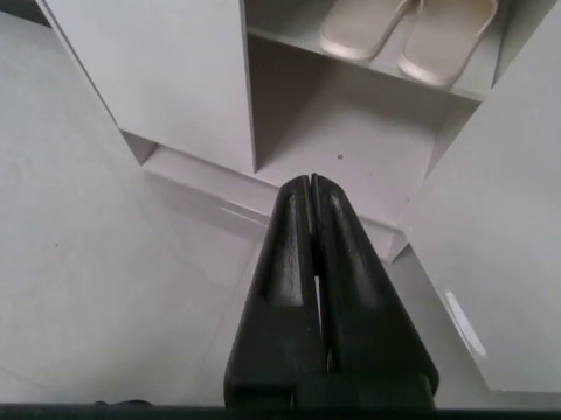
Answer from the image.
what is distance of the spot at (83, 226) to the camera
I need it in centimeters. 82.8 cm
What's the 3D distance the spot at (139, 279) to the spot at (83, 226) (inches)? 7.2 in
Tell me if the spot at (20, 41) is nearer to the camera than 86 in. Yep
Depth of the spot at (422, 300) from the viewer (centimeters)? 74.8 cm
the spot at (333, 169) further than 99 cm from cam Nope
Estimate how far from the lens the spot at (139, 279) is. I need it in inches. 30.5 in
